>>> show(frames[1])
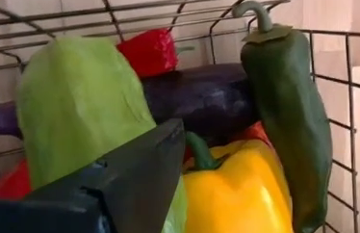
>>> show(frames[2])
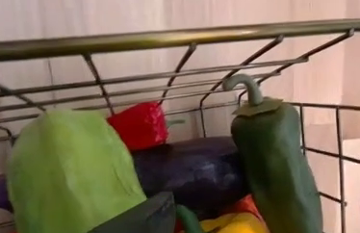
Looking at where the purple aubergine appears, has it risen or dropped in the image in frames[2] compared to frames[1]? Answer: dropped
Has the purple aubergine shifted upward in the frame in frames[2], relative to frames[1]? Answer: no
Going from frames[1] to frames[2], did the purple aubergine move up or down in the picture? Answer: down
